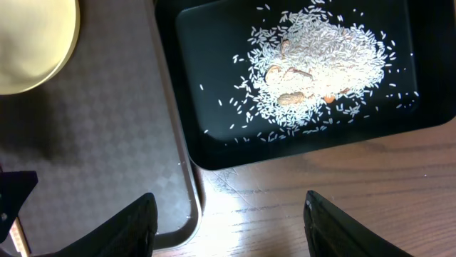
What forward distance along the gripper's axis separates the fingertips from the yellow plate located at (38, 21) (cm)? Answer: About 21.8 centimeters
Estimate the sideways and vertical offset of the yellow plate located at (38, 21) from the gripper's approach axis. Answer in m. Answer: Left 0.218 meters, then up 0.072 meters
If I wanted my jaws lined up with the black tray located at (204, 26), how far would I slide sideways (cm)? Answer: Left 2.5 centimeters
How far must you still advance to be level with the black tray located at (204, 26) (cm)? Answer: About 20.9 centimeters
